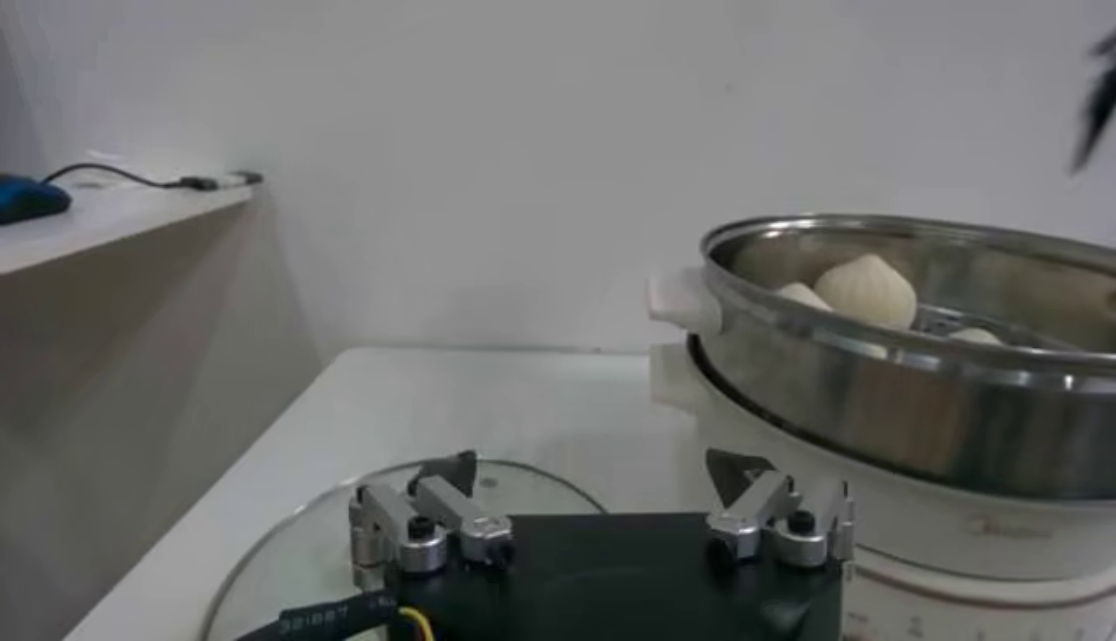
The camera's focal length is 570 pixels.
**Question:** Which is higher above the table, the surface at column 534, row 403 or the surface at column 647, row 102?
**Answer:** the surface at column 647, row 102

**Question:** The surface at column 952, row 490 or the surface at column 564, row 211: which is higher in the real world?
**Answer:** the surface at column 564, row 211

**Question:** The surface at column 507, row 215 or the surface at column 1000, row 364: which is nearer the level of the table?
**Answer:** the surface at column 507, row 215

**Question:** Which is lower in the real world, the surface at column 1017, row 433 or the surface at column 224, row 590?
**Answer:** the surface at column 224, row 590

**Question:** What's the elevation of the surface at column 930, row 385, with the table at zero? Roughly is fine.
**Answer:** 201 mm

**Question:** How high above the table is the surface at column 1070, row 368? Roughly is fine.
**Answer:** 217 mm

